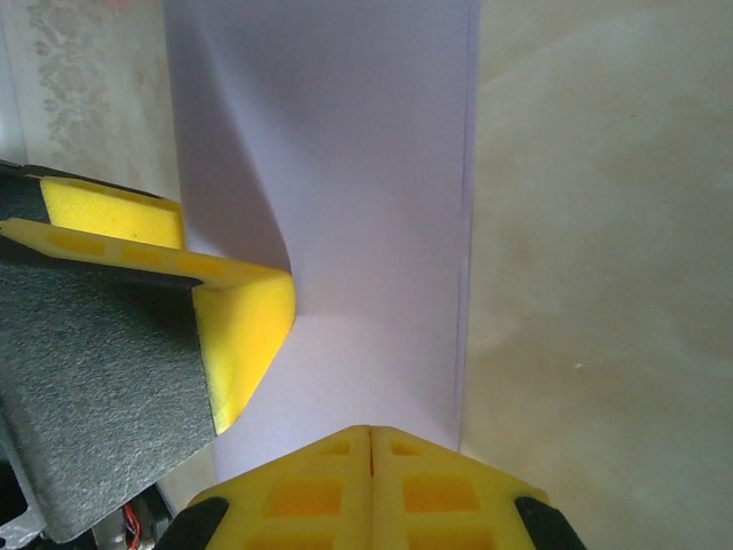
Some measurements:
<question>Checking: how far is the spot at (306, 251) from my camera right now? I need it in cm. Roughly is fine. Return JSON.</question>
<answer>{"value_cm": 13}</answer>
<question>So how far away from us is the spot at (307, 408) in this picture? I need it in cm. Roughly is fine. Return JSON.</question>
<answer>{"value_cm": 14}</answer>
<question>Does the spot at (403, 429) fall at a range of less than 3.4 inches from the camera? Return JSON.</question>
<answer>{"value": false}</answer>
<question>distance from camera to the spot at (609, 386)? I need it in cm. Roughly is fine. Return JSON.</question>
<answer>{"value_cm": 7}</answer>
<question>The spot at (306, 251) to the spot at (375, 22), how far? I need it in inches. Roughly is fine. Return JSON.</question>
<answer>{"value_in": 2}</answer>
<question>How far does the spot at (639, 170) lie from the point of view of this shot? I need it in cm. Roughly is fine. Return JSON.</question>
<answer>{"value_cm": 6}</answer>
